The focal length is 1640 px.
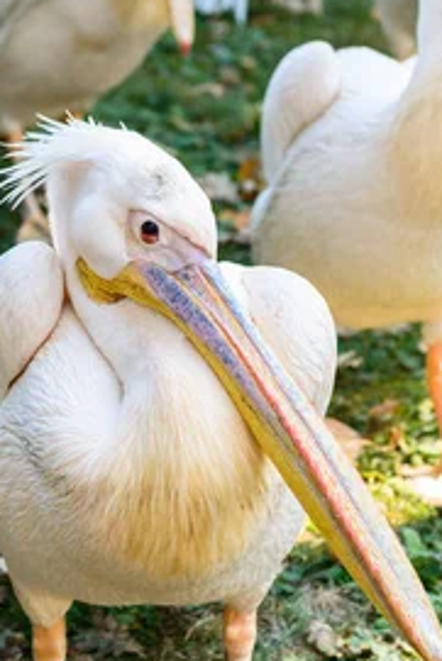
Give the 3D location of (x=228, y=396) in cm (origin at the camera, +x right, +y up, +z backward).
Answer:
(1, -11, -271)

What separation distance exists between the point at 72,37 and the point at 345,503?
2868mm

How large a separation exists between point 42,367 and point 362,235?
1161mm

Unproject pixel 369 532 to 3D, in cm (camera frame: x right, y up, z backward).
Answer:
(24, -32, -259)

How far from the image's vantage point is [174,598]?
9.39 ft

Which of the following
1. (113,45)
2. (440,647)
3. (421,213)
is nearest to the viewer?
(440,647)

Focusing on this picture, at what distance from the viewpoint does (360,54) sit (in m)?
4.33

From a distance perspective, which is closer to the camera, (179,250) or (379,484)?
(179,250)

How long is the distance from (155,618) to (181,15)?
200 centimetres

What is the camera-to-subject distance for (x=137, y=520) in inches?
105

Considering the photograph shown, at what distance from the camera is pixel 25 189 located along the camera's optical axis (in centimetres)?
290

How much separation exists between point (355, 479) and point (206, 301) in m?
0.38

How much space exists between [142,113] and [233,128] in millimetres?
364

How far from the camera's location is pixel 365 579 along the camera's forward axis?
101 inches

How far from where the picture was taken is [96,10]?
503 centimetres

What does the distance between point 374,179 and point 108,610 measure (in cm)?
115

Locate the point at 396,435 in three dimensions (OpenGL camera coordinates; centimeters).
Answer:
(47, -28, -433)

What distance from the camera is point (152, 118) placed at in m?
6.18

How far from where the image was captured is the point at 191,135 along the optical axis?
6.07 meters

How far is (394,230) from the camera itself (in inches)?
149

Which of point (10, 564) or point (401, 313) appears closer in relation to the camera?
point (10, 564)

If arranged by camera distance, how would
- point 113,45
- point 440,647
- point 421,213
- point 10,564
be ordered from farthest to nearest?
point 113,45 > point 421,213 > point 10,564 > point 440,647

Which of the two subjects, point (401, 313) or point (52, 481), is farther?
point (401, 313)
